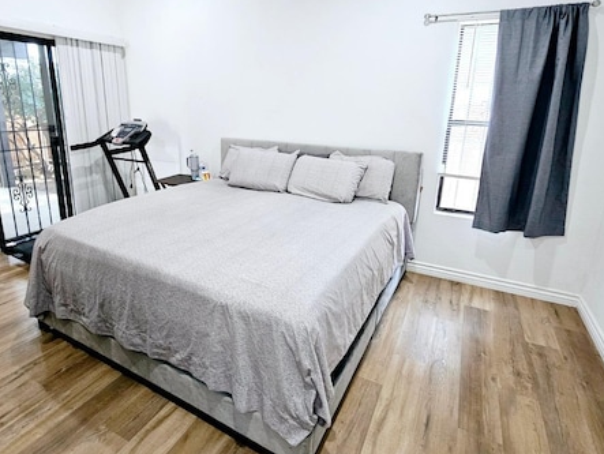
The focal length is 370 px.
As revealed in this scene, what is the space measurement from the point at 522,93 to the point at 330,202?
1.50 metres

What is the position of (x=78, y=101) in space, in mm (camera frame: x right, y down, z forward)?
(-2357, -1324, 3609)

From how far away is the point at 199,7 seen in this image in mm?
3484

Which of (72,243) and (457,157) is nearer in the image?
(72,243)

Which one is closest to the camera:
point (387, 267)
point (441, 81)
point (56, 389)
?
point (56, 389)

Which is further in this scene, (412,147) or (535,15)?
(412,147)

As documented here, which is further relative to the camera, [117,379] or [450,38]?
[450,38]

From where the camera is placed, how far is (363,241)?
6.82 feet

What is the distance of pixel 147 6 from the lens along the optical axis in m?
3.72

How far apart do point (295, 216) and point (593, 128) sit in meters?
2.10

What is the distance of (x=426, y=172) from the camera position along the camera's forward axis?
10.2ft

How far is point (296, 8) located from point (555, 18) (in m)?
1.91

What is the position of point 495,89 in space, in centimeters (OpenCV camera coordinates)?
(135, -98, 265)

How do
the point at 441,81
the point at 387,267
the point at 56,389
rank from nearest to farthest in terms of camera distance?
1. the point at 56,389
2. the point at 387,267
3. the point at 441,81

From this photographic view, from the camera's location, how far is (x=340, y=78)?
10.3ft

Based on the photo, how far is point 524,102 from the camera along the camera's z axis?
8.51 feet

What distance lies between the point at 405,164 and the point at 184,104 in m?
2.44

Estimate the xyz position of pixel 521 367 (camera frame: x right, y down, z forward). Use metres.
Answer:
(1.23, 0.78, 2.26)

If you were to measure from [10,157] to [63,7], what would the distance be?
1.57m

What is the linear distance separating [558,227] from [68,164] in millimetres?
4455

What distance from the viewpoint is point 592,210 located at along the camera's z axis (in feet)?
9.04

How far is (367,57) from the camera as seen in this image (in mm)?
3007

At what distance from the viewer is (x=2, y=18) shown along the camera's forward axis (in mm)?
2734
